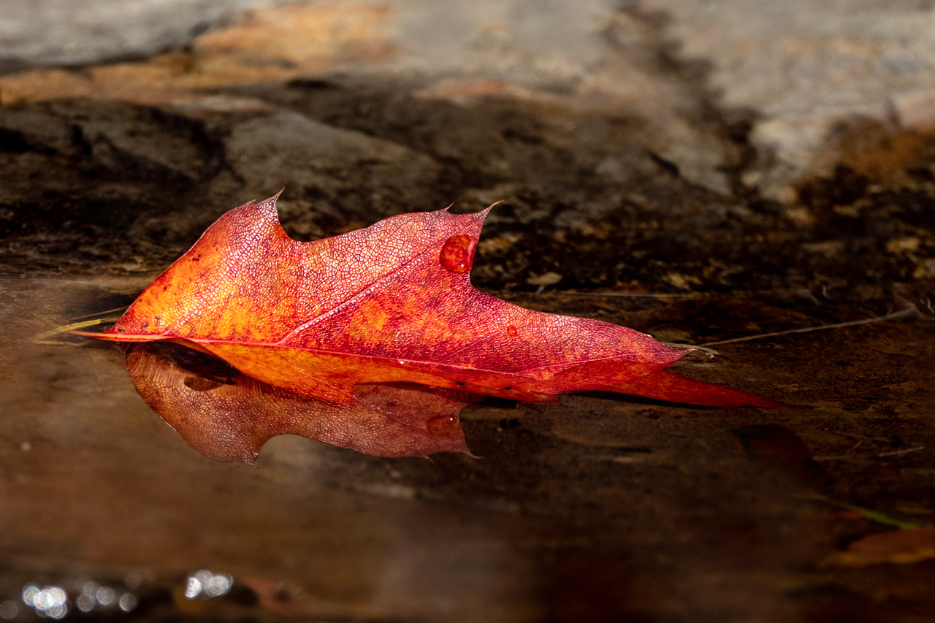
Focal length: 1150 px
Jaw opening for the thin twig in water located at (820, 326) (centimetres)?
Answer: roughly 0.1 centimetres
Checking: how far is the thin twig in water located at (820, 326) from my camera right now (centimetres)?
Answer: roughly 19.2 centimetres
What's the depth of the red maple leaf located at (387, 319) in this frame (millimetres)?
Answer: roughly 171 millimetres
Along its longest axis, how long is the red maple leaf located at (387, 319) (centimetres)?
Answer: roughly 9.4 centimetres
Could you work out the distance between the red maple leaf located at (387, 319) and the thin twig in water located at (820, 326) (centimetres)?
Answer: roughly 7.4 centimetres
